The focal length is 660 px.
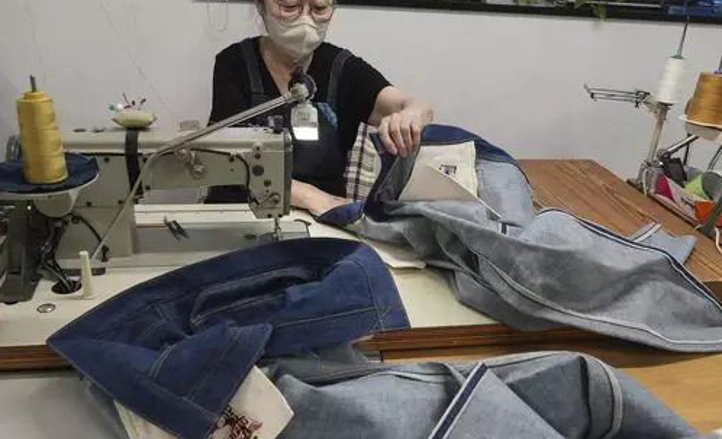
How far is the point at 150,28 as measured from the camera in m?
2.38

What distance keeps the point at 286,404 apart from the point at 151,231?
0.65 metres

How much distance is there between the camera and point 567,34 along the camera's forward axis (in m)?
2.68

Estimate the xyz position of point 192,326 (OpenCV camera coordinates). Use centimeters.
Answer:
(-25, 16, 96)

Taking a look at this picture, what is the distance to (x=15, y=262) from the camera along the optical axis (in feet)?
3.65

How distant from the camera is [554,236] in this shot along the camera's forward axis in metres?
1.11

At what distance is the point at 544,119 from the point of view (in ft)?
9.26

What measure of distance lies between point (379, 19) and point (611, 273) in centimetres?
170

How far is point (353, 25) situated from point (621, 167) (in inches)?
54.2

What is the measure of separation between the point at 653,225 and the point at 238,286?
0.96 metres

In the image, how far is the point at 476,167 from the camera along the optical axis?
1448 millimetres

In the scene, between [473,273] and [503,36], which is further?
[503,36]

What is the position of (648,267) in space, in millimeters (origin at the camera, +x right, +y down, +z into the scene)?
(490, 82, 1147)

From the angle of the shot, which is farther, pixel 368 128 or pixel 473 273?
pixel 368 128

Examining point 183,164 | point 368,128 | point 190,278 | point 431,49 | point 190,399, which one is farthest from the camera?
point 431,49

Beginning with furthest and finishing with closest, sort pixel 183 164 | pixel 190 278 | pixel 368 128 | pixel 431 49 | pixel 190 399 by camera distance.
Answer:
pixel 431 49
pixel 368 128
pixel 183 164
pixel 190 278
pixel 190 399

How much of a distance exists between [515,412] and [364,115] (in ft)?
4.38

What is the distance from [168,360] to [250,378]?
10 cm

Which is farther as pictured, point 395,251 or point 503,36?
point 503,36

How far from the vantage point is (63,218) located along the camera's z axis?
3.84ft

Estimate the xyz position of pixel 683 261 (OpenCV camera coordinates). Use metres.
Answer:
(0.64, 0.08, 1.35)

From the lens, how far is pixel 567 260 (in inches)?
42.3

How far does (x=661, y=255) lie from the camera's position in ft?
3.79
